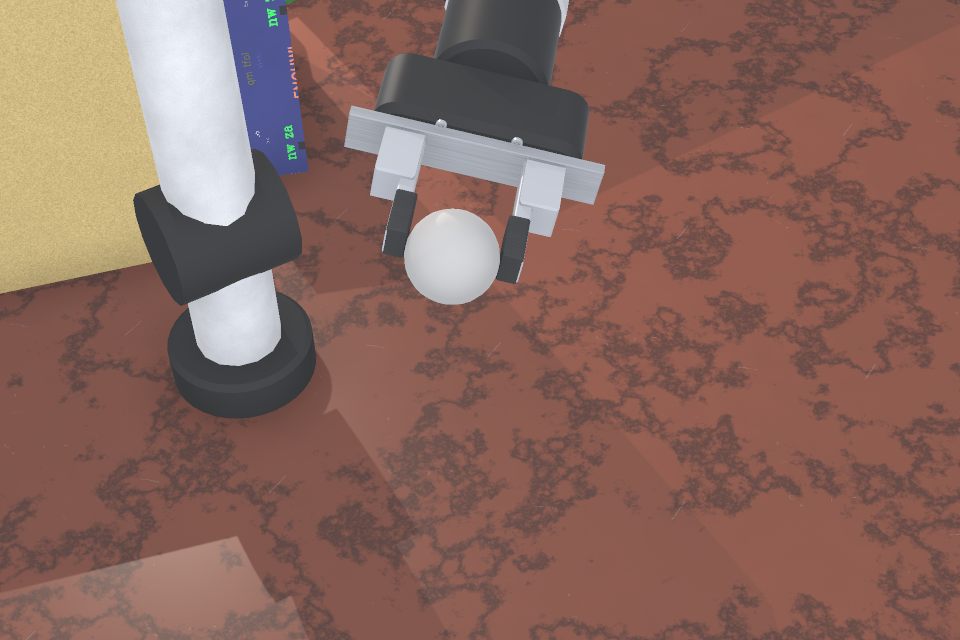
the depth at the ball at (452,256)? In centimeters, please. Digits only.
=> 62.8
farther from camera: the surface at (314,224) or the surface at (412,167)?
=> surface at (314,224)
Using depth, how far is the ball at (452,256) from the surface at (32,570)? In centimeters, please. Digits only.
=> 49.8
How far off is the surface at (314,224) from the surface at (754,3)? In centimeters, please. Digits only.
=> 47.0
